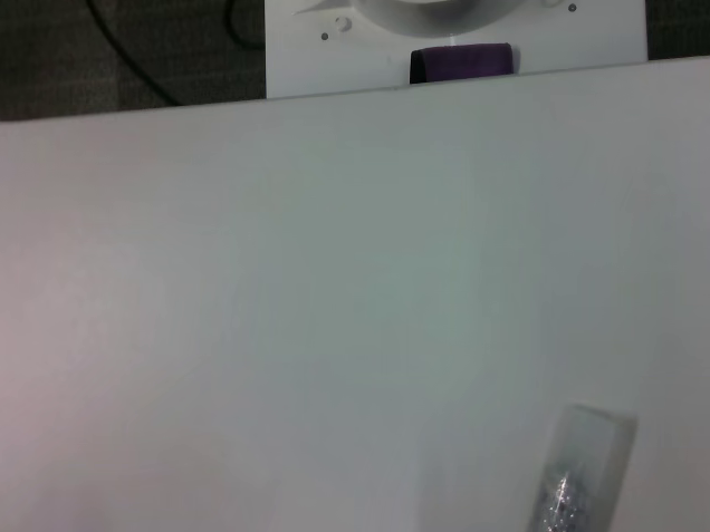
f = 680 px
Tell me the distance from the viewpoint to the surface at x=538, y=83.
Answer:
220 millimeters
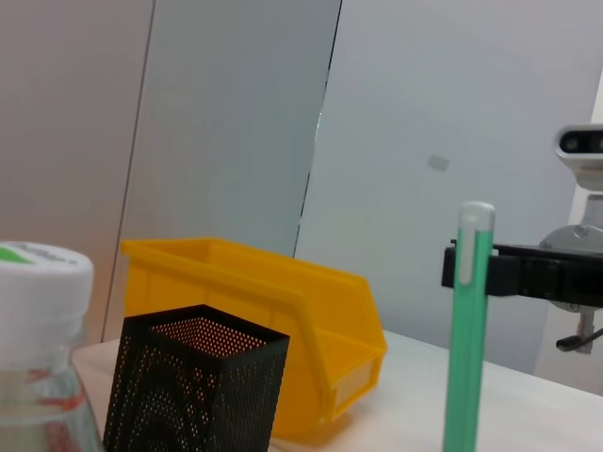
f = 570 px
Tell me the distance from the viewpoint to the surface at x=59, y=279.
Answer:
128 millimeters
